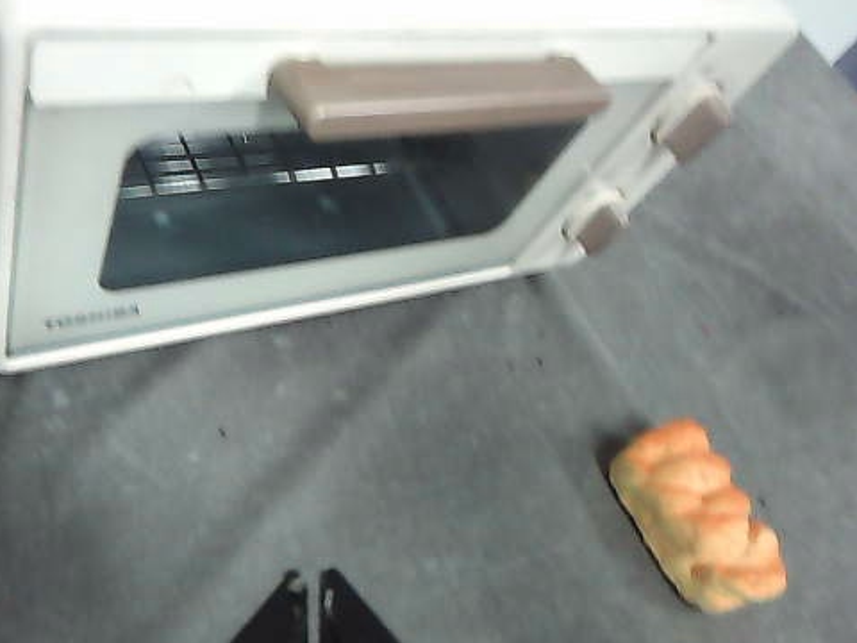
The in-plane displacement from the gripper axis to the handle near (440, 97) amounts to 0.04 m right and 0.07 m up.
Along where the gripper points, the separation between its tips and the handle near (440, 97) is 0.17 m.
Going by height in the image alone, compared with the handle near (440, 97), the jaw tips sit lower.
